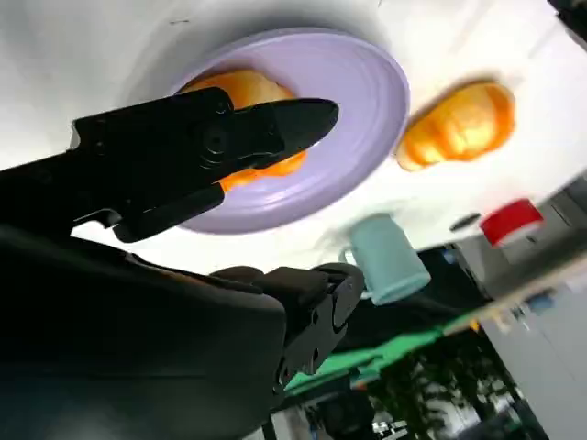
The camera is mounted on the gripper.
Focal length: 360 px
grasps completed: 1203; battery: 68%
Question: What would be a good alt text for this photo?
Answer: Black gripper jaws reach over a white table set with tableware and food that looks like bread rolls.

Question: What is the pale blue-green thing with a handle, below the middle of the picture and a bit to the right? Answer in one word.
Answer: Mug

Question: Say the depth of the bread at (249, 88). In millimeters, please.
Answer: I'd estimate 191 mm.

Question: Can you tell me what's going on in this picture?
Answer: A black gripper is held over a white table, with one jaw above a bread-like item on a round dish, while another similar item, a cup and a red and white object sit nearby.

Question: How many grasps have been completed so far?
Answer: So far, 1203 grasps have been completed.

